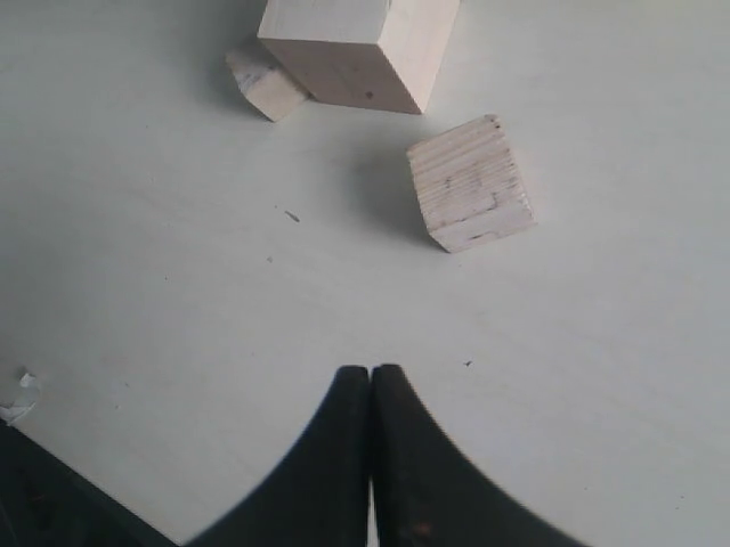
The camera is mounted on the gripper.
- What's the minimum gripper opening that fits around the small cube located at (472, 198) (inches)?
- 2.0 inches.
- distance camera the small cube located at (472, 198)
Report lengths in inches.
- 11.0 inches.
